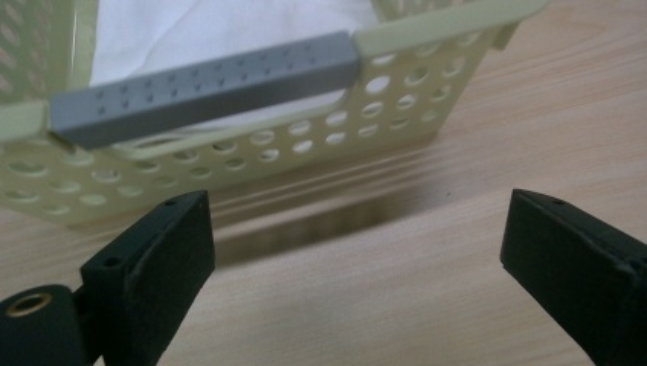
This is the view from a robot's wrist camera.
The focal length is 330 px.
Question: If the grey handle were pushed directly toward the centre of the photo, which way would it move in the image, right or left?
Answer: right

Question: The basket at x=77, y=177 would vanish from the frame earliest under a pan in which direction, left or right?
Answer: right

